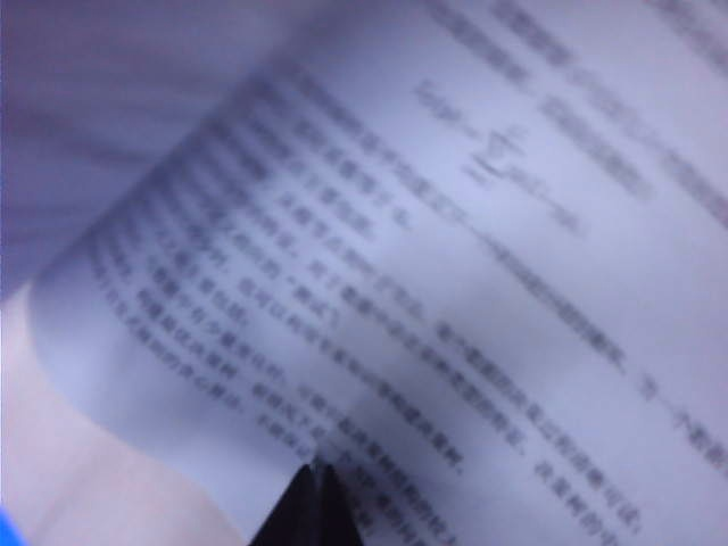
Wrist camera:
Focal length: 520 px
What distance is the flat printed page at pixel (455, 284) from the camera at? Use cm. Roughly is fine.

10 centimeters

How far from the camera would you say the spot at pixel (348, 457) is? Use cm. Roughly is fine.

10 centimeters

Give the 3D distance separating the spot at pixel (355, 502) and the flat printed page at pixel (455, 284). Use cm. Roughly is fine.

5 centimeters

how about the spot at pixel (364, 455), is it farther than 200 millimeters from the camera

No

